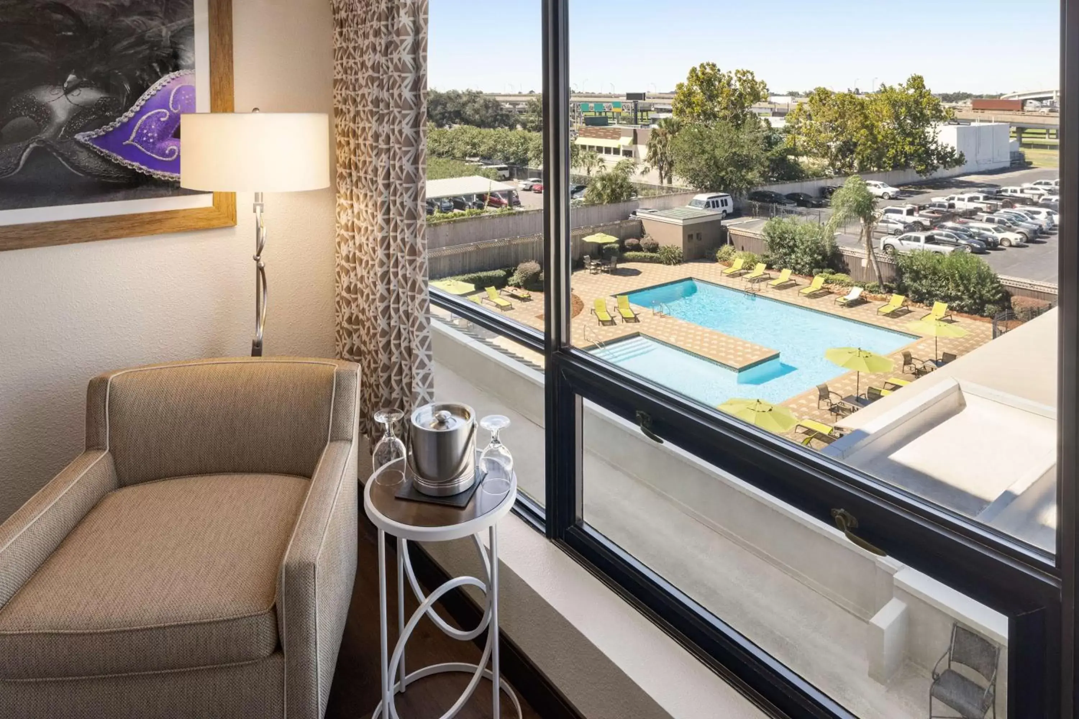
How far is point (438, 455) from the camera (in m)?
1.856
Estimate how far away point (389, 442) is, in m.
2.043
